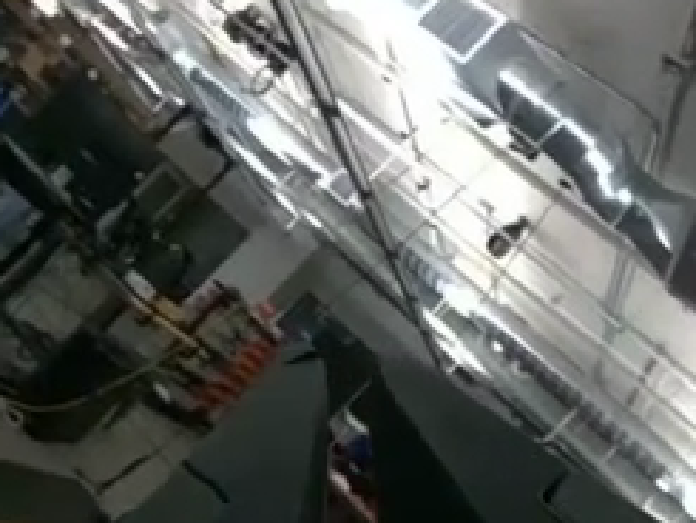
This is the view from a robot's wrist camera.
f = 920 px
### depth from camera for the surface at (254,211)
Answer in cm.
Its depth is about 514.4 cm.

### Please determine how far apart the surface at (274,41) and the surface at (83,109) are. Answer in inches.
About 48.0 in apart.

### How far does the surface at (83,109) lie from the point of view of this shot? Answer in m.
It's 4.428 m away.

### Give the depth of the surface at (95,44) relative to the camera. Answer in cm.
489.0 cm or so.

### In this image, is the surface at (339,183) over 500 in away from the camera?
no

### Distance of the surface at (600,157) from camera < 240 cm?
no

